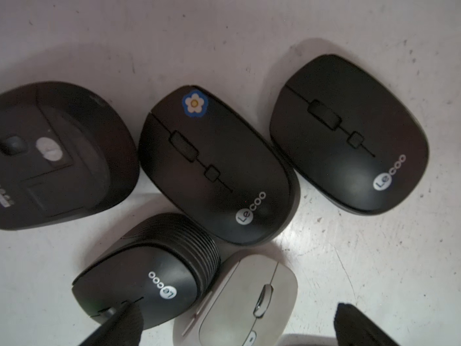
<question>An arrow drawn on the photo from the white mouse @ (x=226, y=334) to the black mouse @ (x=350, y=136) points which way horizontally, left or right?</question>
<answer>Right.</answer>
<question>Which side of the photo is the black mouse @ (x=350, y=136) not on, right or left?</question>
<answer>Left.</answer>
